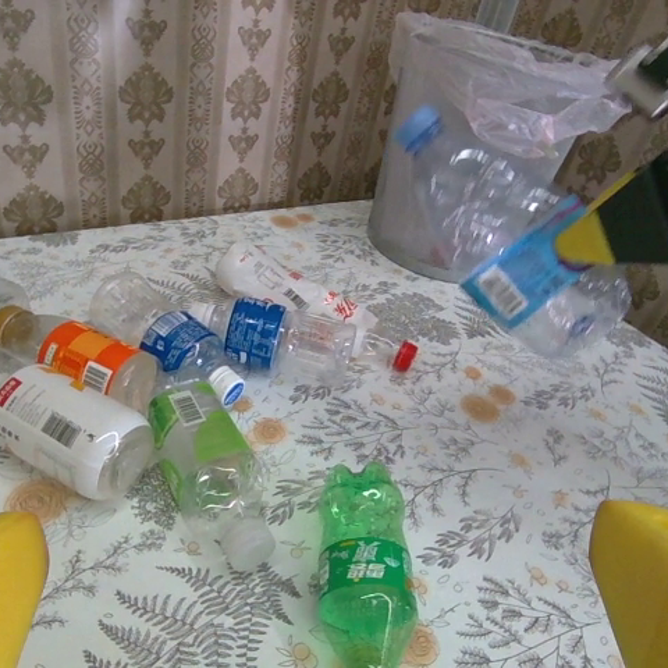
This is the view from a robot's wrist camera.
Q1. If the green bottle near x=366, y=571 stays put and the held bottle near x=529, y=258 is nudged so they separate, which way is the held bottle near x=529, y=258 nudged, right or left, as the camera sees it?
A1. right

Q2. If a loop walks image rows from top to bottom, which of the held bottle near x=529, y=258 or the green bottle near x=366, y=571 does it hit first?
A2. the held bottle

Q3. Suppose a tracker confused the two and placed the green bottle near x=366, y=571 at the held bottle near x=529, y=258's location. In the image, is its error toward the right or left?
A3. right

